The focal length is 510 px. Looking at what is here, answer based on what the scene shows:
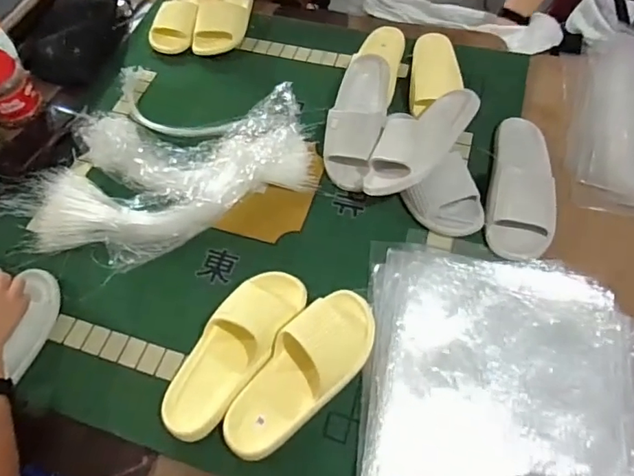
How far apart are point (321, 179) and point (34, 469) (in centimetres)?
56.1

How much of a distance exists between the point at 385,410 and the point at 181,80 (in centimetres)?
75.7

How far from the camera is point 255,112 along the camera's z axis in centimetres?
85.4

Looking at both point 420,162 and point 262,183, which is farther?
point 262,183

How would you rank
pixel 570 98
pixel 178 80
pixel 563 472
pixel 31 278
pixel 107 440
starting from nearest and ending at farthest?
1. pixel 563 472
2. pixel 107 440
3. pixel 31 278
4. pixel 570 98
5. pixel 178 80

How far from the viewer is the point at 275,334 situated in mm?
727

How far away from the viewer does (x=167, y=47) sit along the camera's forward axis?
1041mm

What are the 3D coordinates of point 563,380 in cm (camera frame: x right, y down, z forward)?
(32.0, 18.1, 68.8)

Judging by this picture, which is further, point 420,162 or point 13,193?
point 13,193

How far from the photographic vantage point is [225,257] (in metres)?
0.830

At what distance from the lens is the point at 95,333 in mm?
786

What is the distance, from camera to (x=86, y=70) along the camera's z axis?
1025 mm

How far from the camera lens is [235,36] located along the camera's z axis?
1.013 m

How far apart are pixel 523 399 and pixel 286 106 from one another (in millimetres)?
554

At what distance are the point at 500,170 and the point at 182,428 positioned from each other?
0.579m

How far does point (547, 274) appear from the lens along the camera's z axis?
0.758 meters

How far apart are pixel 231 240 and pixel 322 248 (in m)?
0.146

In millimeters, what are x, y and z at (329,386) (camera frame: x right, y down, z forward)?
(17, 187, 695)

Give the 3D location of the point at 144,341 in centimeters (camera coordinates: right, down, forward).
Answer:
(-25.0, 14.5, 78.0)

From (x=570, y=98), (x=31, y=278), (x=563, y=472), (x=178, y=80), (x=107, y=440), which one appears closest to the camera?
(x=563, y=472)

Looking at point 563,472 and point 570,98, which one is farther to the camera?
point 570,98

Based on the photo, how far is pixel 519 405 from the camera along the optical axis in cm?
68.4

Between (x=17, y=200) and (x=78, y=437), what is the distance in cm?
42.0
